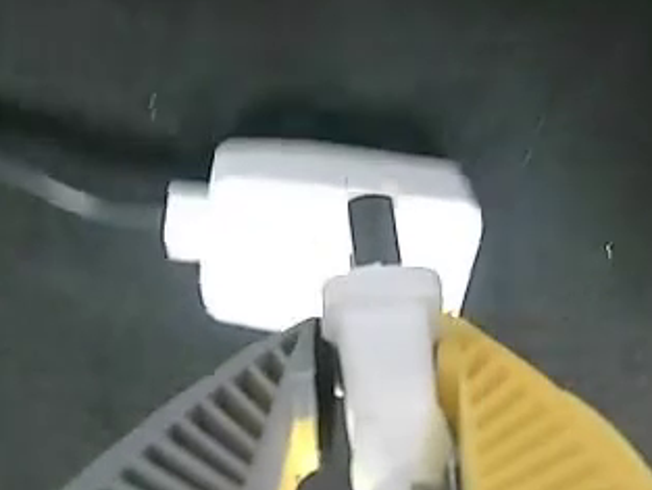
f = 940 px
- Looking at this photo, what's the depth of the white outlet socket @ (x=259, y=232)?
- 7.0 in.
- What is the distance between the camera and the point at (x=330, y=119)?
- 7.3 in.
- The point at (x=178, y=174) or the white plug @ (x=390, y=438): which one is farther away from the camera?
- The point at (x=178, y=174).
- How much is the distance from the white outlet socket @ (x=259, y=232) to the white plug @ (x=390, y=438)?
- 2.7 in.
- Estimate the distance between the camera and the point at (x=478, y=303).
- 8.3 in.
